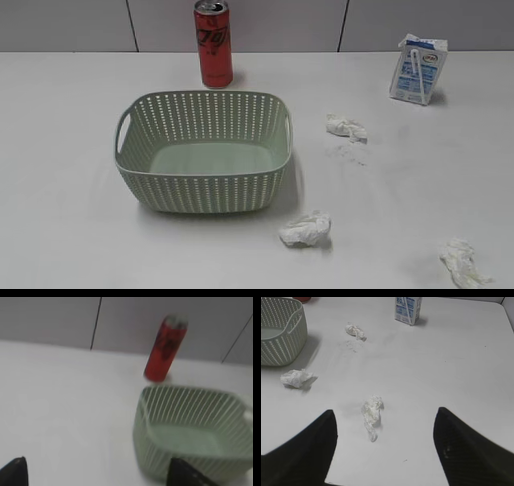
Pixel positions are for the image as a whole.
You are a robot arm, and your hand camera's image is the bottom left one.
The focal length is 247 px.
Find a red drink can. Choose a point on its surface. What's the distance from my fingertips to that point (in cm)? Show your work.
Where the fingertips would meet: pixel (97, 477), depth ≈ 12.0 cm
Red drink can: pixel (164, 348), depth ≈ 60.2 cm
Forward = object depth - fingertip depth = 60.2 - 12.0 = 48.2 cm
Right of the fingertips ≈ 17.1 cm
Down from the fingertips ≈ -18.4 cm
Straight-line distance = √(forward² + right² + down²) = √(48.2² + 17.1² + (-18.4)²) = 54.4 cm
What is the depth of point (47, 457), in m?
0.442
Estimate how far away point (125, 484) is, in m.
0.425
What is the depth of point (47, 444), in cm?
46.3
